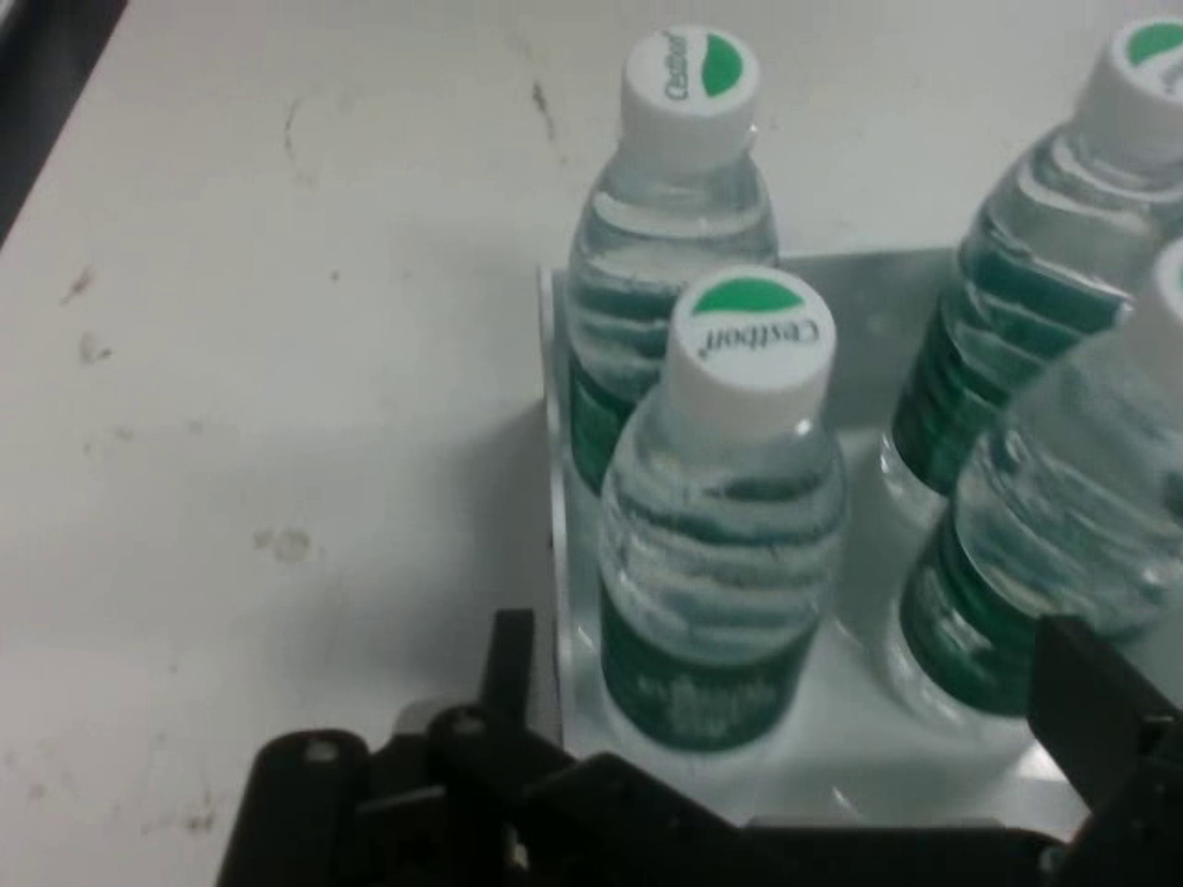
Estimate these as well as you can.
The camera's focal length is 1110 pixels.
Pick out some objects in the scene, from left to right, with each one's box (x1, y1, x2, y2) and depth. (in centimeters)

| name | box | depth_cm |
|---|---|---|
| white tray | [540, 249, 1085, 837] | 36.3 |
| clear plastic water bottle | [567, 26, 776, 493] | 27.5 |
| clear plastic water bottle | [599, 266, 847, 754] | 23.6 |
| clear plastic water bottle | [882, 18, 1183, 525] | 30.0 |
| clear plastic water bottle | [889, 240, 1183, 734] | 26.2 |

